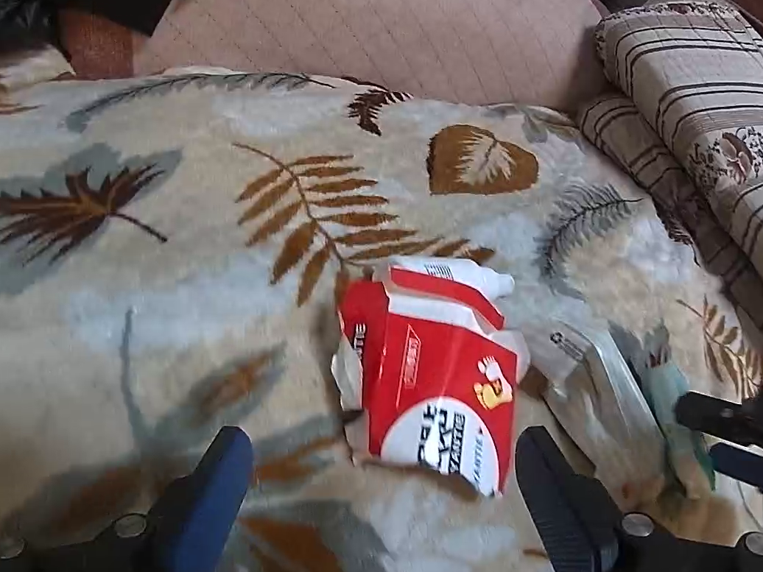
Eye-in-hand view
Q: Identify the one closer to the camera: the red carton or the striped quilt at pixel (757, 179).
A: From the camera's viewpoint, the closer of the red carton and the striped quilt is the red carton.
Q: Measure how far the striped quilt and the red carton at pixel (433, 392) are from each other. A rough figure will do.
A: The distance separating the striped quilt and the red carton is roughly 483 mm.
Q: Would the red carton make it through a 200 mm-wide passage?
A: yes
